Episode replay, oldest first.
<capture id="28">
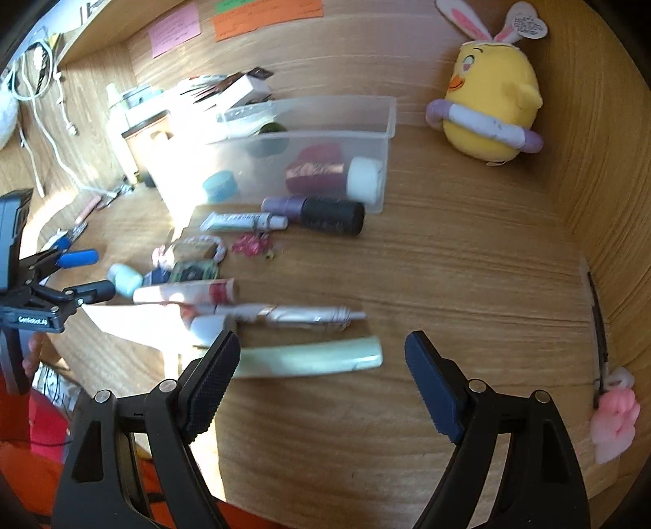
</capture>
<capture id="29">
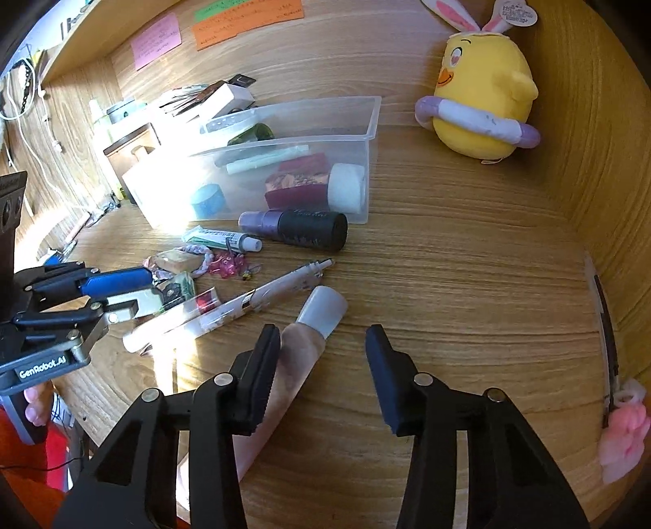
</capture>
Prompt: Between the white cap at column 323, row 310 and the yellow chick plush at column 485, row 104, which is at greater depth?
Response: yellow chick plush

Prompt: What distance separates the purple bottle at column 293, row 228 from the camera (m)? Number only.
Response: 0.170

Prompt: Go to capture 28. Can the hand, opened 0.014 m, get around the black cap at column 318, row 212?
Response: No.

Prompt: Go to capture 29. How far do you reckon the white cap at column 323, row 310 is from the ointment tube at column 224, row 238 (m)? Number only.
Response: 0.108

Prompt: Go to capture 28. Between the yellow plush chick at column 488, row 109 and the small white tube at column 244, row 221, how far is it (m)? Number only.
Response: 0.282

